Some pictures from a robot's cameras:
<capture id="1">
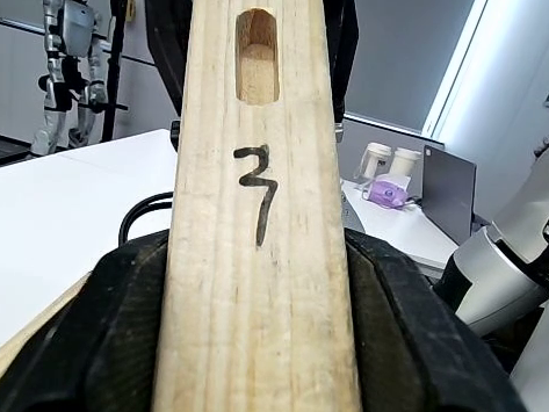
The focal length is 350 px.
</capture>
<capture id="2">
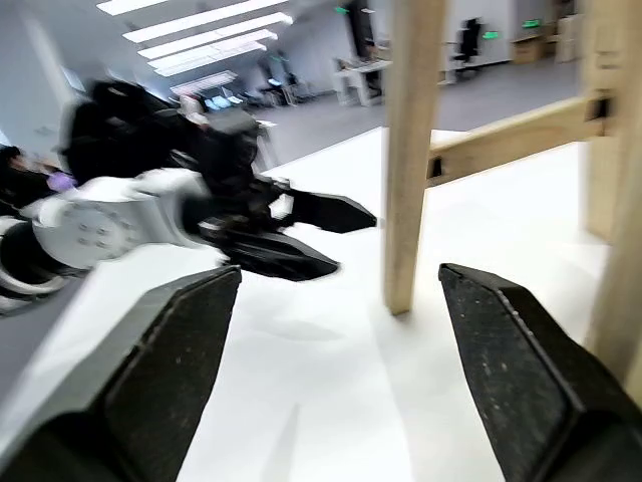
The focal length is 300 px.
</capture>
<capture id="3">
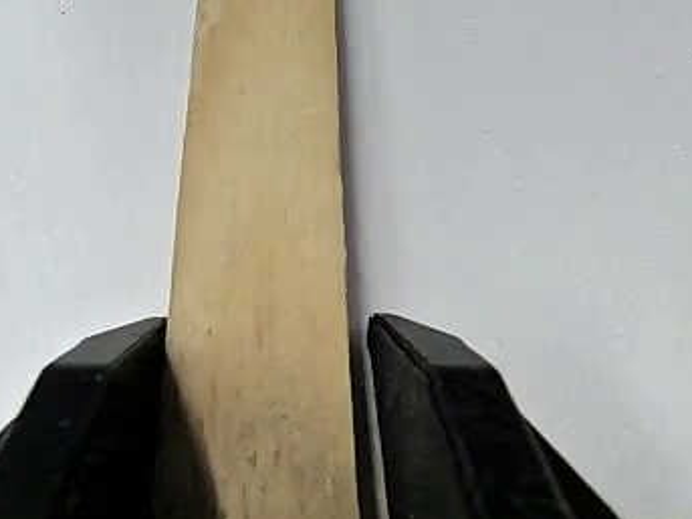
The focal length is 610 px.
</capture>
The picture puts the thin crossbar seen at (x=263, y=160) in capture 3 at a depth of 0.103m.
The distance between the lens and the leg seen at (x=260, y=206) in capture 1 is 0.082m.
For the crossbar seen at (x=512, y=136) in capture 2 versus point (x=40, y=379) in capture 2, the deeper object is point (x=40, y=379) in capture 2.
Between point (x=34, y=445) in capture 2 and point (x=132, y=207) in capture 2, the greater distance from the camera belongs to point (x=132, y=207) in capture 2.
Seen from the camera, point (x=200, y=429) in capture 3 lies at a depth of 0.080m.
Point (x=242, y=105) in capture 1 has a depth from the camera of 0.093m.
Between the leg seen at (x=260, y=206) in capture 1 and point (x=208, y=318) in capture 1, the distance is 0.027m.
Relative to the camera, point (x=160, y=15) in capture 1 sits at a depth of 0.115m.
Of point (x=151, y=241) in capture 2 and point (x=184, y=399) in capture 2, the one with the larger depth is point (x=151, y=241) in capture 2.
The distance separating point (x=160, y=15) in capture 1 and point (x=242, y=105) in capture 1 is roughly 0.050m.
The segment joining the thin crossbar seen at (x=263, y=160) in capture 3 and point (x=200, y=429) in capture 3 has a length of 0.046m.
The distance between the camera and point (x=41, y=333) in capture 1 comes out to 0.055m.
